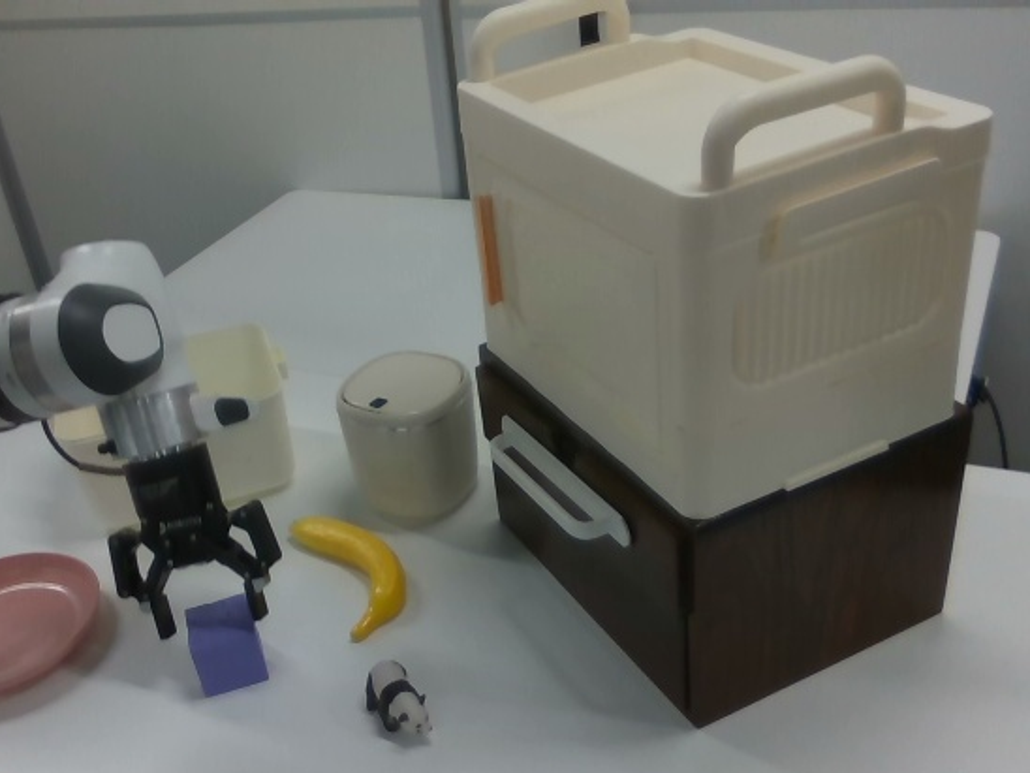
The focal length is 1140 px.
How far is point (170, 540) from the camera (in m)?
0.995
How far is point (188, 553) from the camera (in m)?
1.003
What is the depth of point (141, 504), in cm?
97.8
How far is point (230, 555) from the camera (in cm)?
99.0
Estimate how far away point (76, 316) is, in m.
0.857
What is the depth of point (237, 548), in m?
1.010
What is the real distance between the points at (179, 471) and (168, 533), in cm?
6.6
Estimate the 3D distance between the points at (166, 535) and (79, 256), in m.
0.249
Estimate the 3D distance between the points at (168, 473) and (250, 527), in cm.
8.4
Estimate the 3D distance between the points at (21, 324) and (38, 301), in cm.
2.2
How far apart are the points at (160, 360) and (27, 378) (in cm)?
12.2
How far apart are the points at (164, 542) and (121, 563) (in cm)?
5.2
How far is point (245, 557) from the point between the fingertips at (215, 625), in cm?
6.9
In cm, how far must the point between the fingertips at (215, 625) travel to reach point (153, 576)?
7.1
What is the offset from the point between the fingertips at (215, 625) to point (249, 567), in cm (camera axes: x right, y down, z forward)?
3.5, -5.6, -3.2
